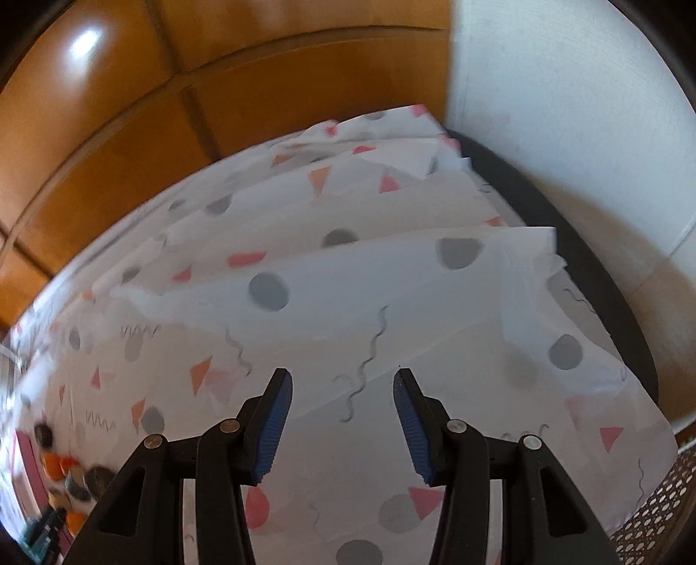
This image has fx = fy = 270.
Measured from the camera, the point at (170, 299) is 210 millimeters away.
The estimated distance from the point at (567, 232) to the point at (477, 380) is 232 millimeters.
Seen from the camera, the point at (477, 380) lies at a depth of 168 millimeters.
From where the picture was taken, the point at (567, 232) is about 229 millimeters away.
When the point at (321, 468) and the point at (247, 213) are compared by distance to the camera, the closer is the point at (321, 468).
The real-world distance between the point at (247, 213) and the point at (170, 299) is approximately 111 millimeters.
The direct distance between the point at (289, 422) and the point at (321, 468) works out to 39 millimeters.
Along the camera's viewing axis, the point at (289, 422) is 171 millimeters out.
